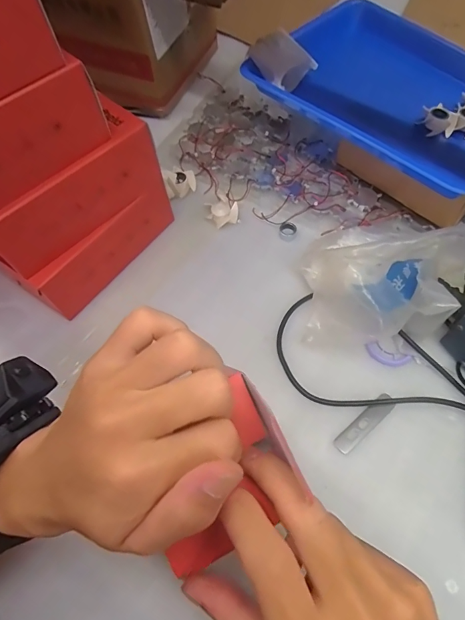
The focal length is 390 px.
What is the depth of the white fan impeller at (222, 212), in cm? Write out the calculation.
Endpoints: (221, 194), (221, 228)
Actual size: about 4.4 cm
Size in the image = 228 - 194 = 34 px
Depth = focal length * actual size / size in the image = 390 * 4.4 / 34 = 50.5 cm
